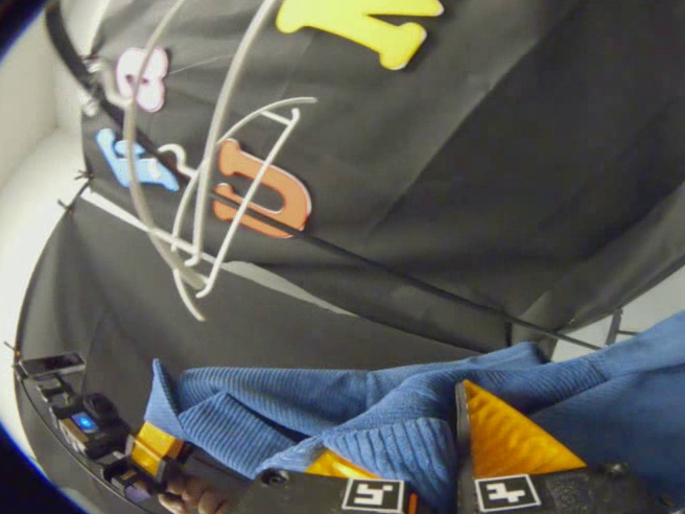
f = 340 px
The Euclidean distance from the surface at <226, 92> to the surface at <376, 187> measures 41.3 centimetres.
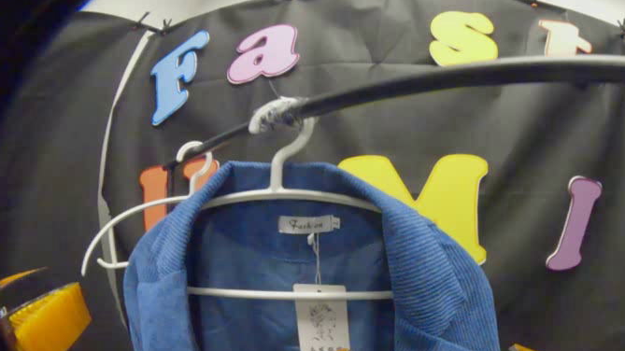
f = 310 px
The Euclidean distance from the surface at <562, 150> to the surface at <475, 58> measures 37.0 centimetres.
